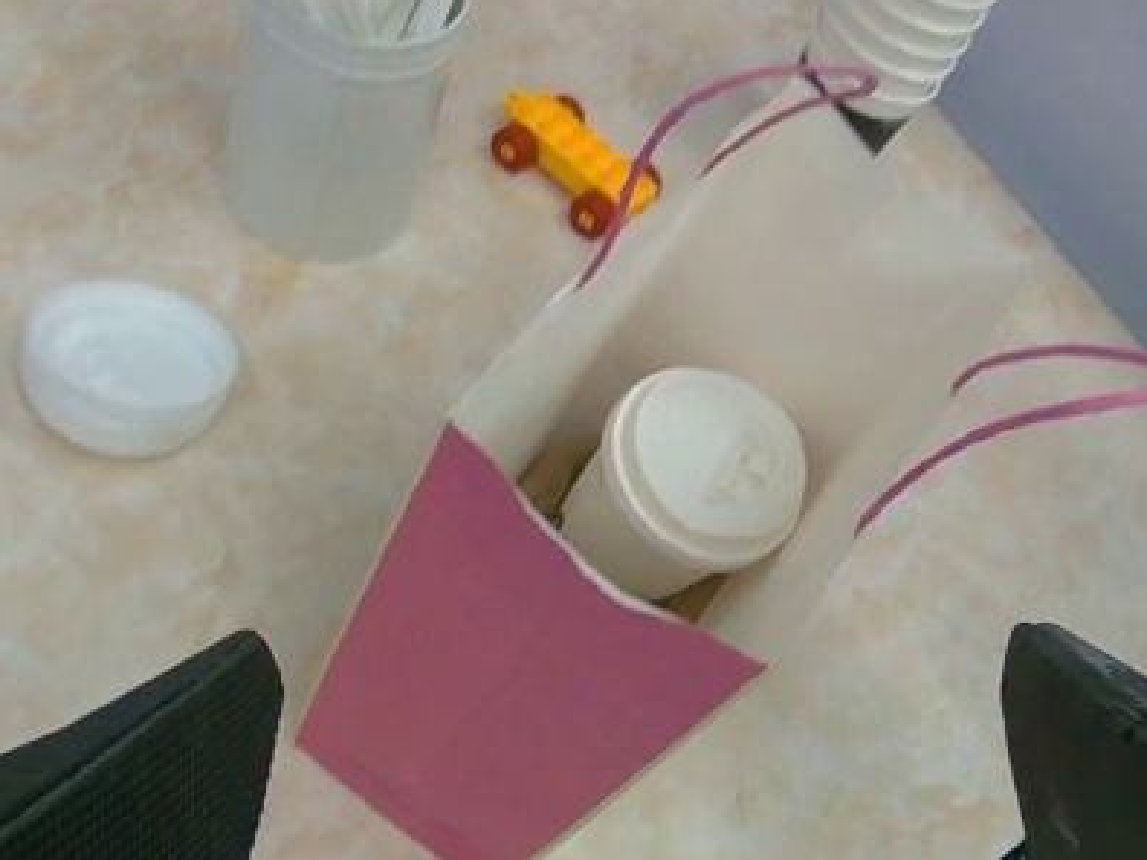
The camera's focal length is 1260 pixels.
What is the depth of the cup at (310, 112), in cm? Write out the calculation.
Physical size ≈ 9.7 cm
Edges: (232, 100), (432, 133)
Size in pixels = √((432 - 232)² + (133 - 100)²) = 203 px
Depth = focal length · physical size / size in pixels = 1260 · 9.7 / 203 = 60.2 cm
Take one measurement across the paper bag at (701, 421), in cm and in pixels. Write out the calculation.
Physical size ≈ 32.5 cm
Edges: (395, 825), (888, 177)
Size in pixels = √((888 - 395)² + (825 - 177)²) = 814 px
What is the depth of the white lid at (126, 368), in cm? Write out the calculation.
Physical size ≈ 9.3 cm
Edges: (31, 321), (215, 413)
Size in pixels = √((215 - 31)² + (413 - 321)²) = 206 px
Depth = focal length · physical size / size in pixels = 1260 · 9.3 / 206 = 56.9 cm
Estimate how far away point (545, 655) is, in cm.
36.5
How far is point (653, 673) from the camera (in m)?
0.342
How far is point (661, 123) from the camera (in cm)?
83.2
